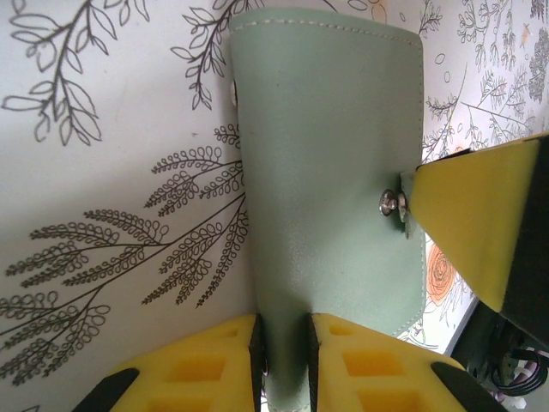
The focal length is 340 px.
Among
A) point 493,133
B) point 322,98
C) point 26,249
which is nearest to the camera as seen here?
point 26,249

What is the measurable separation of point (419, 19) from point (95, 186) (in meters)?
0.147

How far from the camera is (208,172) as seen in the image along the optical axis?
0.272 ft

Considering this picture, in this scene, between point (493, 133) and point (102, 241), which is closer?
point (102, 241)

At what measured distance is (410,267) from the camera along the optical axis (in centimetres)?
12.4

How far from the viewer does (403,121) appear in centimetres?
10.9

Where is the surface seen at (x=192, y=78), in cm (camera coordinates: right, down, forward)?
(-2.0, -3.0, 7.8)

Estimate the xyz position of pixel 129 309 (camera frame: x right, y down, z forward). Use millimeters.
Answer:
(-32, 23, 73)

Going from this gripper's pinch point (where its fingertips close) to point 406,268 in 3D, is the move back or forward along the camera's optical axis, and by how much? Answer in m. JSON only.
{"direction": "forward", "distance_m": 0.028}

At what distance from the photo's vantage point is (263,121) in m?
0.077

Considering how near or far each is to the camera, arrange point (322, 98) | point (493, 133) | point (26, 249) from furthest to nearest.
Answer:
1. point (493, 133)
2. point (322, 98)
3. point (26, 249)

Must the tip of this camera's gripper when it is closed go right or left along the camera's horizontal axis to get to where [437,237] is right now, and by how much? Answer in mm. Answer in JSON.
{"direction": "right", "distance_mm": 40}

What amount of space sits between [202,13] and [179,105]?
23 mm

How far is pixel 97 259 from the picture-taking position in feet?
0.223

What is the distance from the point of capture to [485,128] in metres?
0.207

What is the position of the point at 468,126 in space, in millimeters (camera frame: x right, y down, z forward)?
(110, -46, 190)

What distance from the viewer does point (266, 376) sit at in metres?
0.092

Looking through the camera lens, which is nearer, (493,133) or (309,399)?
(309,399)

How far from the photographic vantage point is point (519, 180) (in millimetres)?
62

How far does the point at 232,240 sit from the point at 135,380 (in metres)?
0.040

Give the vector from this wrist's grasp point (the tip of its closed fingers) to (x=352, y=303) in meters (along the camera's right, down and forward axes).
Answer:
(0.022, -0.004, 0.009)

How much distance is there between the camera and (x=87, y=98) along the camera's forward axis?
64 mm

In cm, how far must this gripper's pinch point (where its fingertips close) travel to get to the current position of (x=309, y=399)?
2.2

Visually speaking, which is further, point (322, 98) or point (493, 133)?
point (493, 133)

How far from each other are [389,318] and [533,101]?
0.868 feet

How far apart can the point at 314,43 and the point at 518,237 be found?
0.061 meters

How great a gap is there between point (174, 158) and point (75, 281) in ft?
0.107
